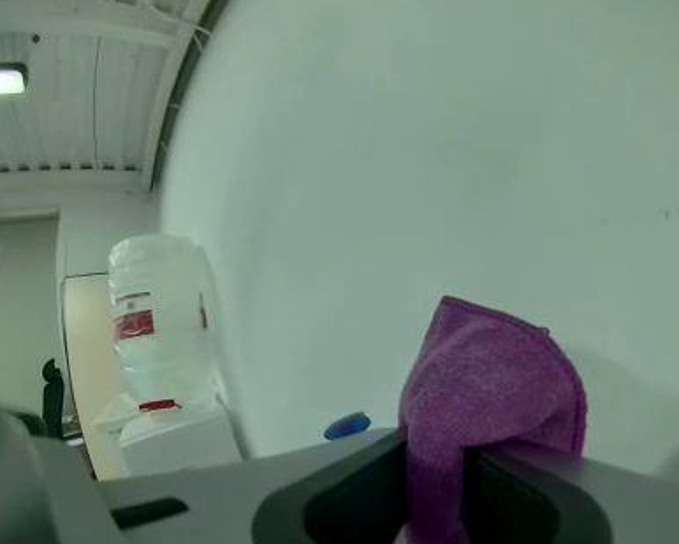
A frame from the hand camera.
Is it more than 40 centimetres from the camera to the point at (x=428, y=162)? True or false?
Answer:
False.
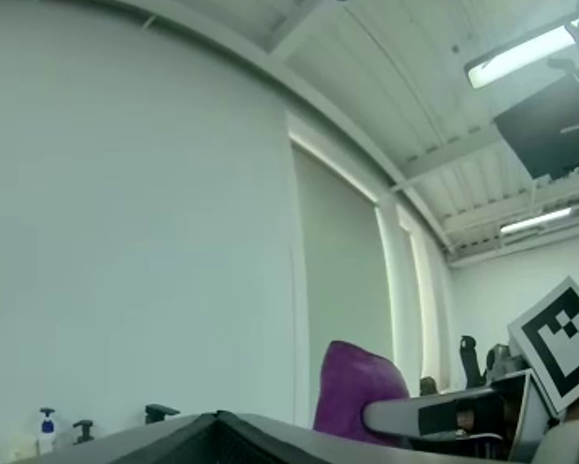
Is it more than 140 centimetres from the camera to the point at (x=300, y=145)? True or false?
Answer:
True.
